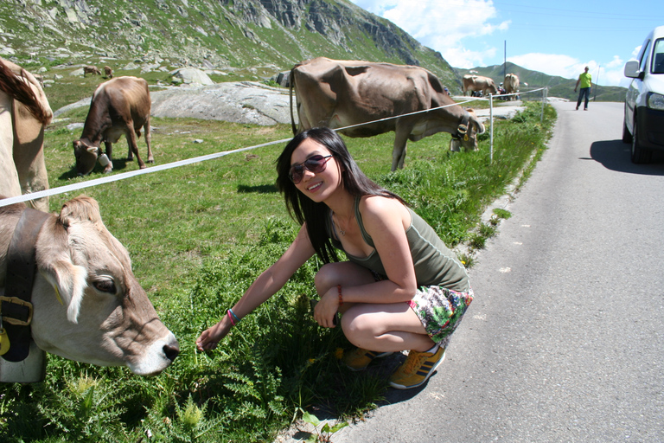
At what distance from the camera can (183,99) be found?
1755 centimetres

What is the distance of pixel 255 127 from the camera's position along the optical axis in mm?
15469

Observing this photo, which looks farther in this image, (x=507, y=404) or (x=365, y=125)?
(x=365, y=125)

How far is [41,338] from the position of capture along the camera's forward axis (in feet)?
6.50

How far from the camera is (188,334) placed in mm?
2791

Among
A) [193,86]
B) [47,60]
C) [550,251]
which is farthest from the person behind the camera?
[47,60]

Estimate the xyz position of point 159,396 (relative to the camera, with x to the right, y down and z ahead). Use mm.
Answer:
(-975, 989, 2377)

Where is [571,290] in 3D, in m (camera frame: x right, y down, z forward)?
(2.04, 0.59, 3.58)

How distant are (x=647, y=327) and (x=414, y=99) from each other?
19.5 feet

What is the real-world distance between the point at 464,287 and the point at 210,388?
64.5 inches

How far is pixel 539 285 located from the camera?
12.2 ft

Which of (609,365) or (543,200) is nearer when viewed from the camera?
(609,365)

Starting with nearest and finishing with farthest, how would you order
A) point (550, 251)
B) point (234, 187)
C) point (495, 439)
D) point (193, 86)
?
point (495, 439) → point (550, 251) → point (234, 187) → point (193, 86)

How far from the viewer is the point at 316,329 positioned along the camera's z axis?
9.04 ft

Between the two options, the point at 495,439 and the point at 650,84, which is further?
the point at 650,84

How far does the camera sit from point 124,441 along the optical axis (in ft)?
6.61

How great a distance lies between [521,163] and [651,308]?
5.33 m

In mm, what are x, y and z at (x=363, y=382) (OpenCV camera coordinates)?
(182, 928, 2422)

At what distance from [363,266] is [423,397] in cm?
84

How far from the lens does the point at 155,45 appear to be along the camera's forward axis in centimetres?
6631

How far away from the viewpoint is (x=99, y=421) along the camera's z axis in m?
2.06

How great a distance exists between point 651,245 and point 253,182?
615cm

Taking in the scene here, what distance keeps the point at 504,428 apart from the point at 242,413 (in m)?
1.36
